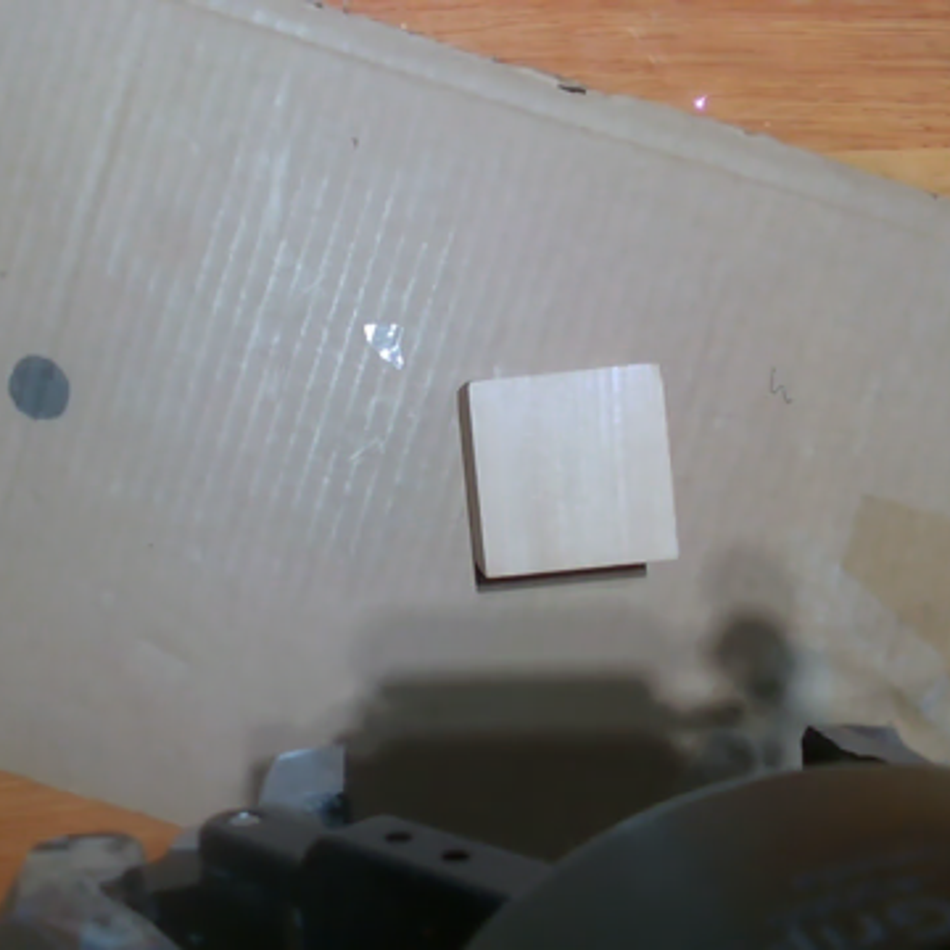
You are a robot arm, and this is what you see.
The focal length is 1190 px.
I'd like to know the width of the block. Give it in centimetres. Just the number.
6
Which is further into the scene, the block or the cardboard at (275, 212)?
cardboard
